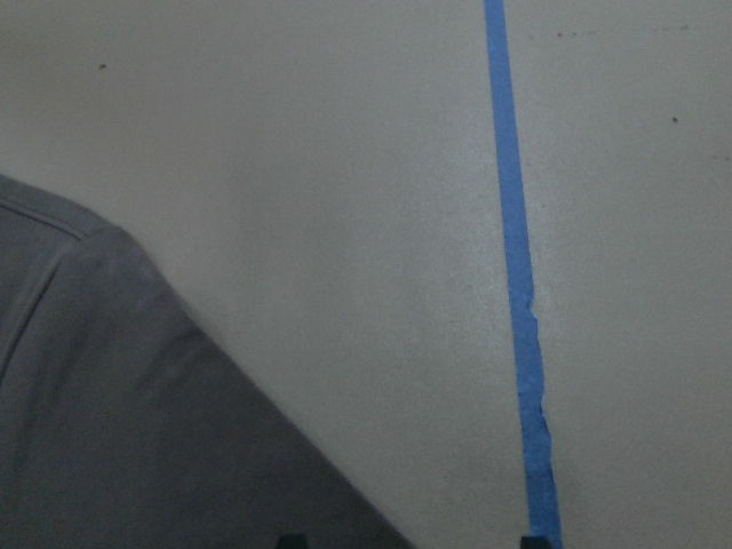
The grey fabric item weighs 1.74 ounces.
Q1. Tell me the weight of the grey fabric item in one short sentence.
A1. The grey fabric item weighs 1.74 ounces.

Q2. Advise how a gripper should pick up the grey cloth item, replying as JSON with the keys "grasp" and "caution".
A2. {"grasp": "Pinch a fold or edge of the fabric and lift slowly", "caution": "Avoid scraping the surface beneath or snagging the seam"}

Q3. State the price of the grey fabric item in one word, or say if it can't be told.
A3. Unknown

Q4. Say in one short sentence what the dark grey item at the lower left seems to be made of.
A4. It seems to be made of soft woven or knitted fabric.

Q5. What is the distance between the camera and the spot located at (x=48, y=209) (inches)?
A5. 10.1 inches

